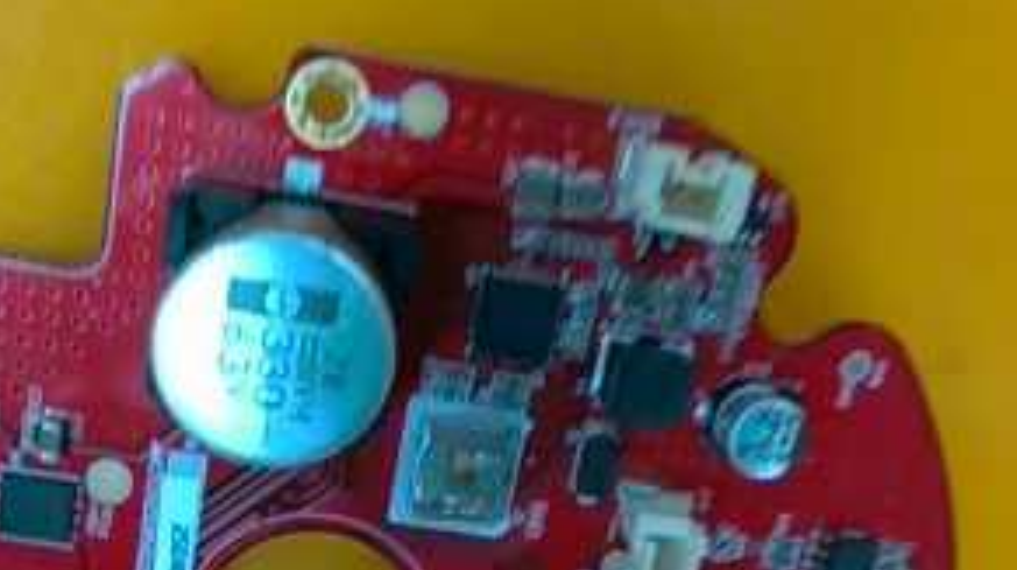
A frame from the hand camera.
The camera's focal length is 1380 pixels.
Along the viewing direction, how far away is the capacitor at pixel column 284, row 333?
about 8.8 cm
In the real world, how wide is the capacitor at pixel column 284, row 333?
about 1.6 cm
